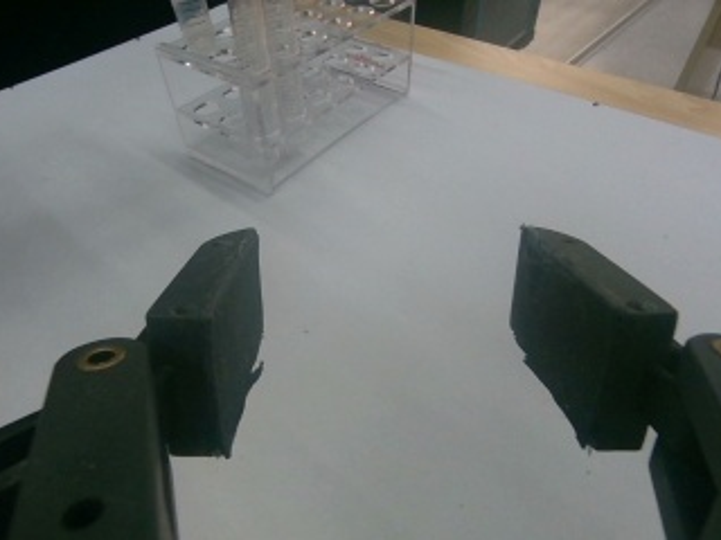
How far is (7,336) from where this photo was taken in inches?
8.96

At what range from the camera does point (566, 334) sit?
0.09 metres

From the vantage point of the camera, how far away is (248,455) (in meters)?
0.19

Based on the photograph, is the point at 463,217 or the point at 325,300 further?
the point at 463,217

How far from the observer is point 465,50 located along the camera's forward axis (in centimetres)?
47.7

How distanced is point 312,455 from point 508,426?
0.08 meters

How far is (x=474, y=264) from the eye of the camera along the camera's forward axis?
254mm

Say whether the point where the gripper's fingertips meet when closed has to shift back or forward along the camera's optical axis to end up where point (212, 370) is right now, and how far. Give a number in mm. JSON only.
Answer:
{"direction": "back", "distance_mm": 39}

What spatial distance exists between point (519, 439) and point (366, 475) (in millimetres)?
61

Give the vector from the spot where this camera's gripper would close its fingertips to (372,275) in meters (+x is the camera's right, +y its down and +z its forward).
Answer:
(-0.001, -0.004, 0.137)

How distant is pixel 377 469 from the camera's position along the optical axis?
18.3 centimetres

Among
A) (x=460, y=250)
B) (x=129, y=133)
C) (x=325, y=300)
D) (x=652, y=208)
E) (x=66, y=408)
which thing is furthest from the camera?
(x=129, y=133)

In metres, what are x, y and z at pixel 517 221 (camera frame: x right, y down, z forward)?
(0.088, -0.027, 0.276)

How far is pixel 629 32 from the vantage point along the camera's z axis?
83.69 inches

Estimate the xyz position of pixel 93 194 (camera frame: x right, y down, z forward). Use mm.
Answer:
(-167, -47, 302)

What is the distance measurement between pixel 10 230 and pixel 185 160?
0.11 m

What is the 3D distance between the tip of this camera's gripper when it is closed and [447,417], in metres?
0.10

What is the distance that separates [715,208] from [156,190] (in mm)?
330

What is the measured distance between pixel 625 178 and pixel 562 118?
0.242ft

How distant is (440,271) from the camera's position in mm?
251

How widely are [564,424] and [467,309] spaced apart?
65 mm

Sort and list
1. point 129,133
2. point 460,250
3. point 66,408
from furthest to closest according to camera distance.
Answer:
point 129,133 → point 460,250 → point 66,408

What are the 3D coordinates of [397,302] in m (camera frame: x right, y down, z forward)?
(0.018, 0.016, 0.237)

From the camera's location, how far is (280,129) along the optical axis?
0.29 m

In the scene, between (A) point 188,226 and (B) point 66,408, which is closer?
(B) point 66,408

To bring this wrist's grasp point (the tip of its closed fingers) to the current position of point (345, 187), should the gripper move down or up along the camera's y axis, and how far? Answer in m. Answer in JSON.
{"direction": "up", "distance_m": 0.057}
